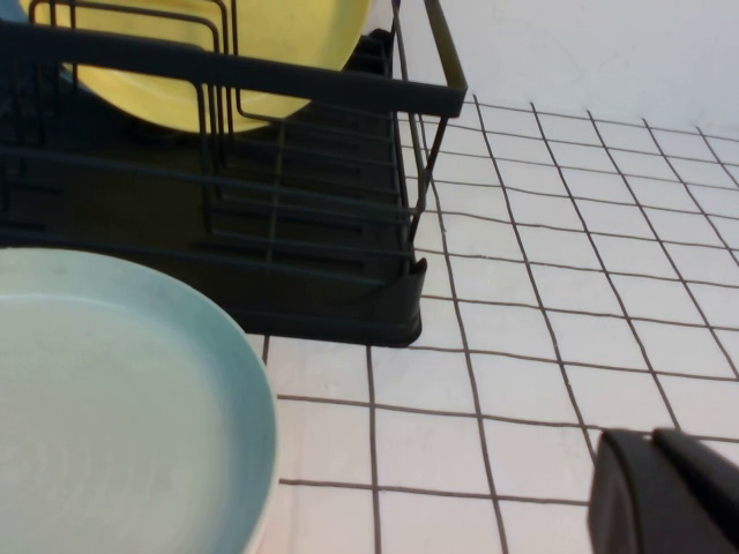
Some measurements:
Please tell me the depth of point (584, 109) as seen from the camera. Approximately 23.2 inches.
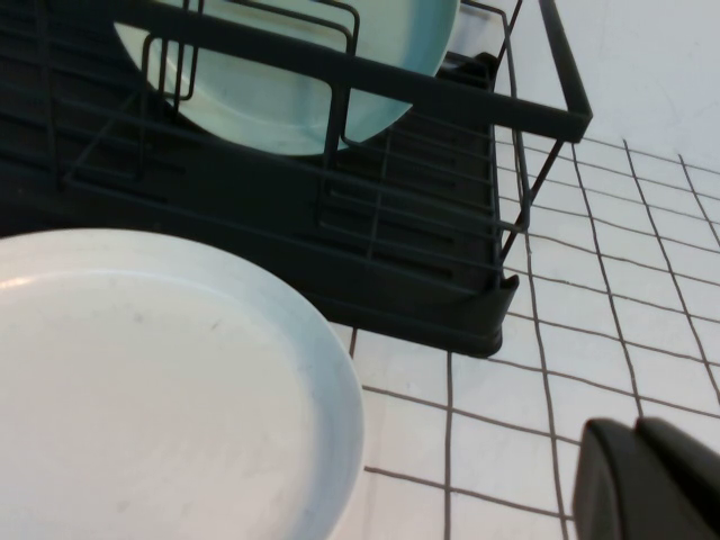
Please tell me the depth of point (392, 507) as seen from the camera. Approximately 10.6 inches.
